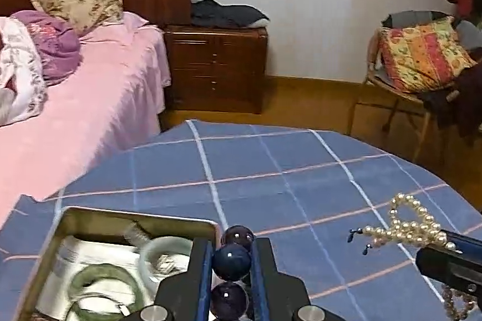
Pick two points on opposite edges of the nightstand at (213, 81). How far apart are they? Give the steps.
Real span ≈ 44.8 cm
Opposite edges: (212, 112), (216, 28)
Apparent span = √((216 - 212)² + (112 - 28)²) = 84 px
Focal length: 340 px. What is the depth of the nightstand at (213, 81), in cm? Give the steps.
Depth = focal length × real span / apparent span = 340 × 44.8 / 84 = 181.3 cm
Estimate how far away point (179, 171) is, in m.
0.42
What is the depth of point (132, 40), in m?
1.45
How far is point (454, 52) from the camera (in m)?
1.21
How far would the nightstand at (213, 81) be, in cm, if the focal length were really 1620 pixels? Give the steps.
Depth = focal length × real span / apparent span = 1620 × 44.8 / 84 = 864.0 cm
